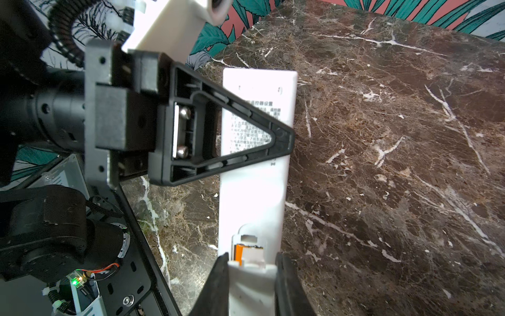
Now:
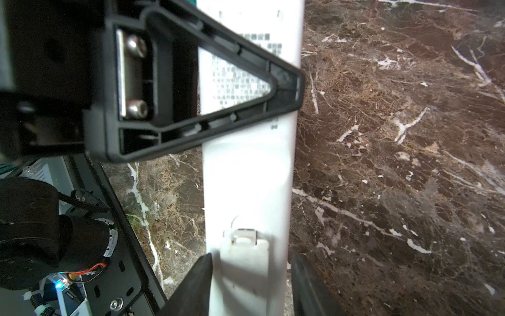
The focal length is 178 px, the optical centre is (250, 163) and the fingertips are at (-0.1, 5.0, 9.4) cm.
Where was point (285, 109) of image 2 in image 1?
[281, 154]
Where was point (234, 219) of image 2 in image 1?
[240, 228]
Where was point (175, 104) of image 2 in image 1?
[204, 144]
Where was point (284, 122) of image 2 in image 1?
[280, 161]
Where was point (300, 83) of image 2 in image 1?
[292, 137]
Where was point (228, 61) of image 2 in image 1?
[243, 119]
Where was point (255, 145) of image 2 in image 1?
[257, 175]
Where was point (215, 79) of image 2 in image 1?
[233, 129]
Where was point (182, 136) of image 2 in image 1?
[209, 169]
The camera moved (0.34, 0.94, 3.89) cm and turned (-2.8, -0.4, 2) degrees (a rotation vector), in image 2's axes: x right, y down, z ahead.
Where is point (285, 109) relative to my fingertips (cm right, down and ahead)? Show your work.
Match in image 1: (281, 154)
Lens distortion: small
Without the rotation = (281, 154) rotated by (2.8, 0.4, -2) degrees = (282, 144)
Disparity in y = 144 − 109 = 35 px
Pixels from centre = 144 − 163 = -19 px
Depth = (focal length × move down − pixels from centre × move ahead) ÷ disparity = (178 × 0.94 − (-19) × 3.89) ÷ 35 = (167.32 − (-73.91)) ÷ 35 = 241.23 ÷ 35 = 6.9 cm
Right of the camera = (x − centre x) × depth ÷ focal length = (285 − 250) × 6.9 ÷ 178 = 1.4 cm
Down from the camera = (y − centre y) × depth ÷ focal length = (109 − 163) × 6.9 ÷ 178 = -2.1 cm
Offset = (right, down, depth) − fingertips = (1.4, -2.1, 6.9) − (-0.1, 5.0, 9.4) = (1.5, -7.1, -2.5) cm
Would closing now pinch that exact spot? no
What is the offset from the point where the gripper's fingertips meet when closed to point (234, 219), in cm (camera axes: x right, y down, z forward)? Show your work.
Match in image 1: (240, 228)
Lens distortion: small
Without the rotation = (240, 228) rotated by (2.8, 0.4, -2) degrees = (243, 219)
Disparity in x = 243 − 234 = 9 px, too small to triangulate
Estimated depth ≈ 9.5 cm
Right of the camera ≈ -0.8 cm
Down from the camera ≈ 2.8 cm
Offset = (right, down, depth) − fingertips = (-0.8, 2.8, 9.5) − (-0.1, 5.0, 9.4) = (-0.7, -2.2, 0.1) cm
Would closing now pinch that exact spot? no
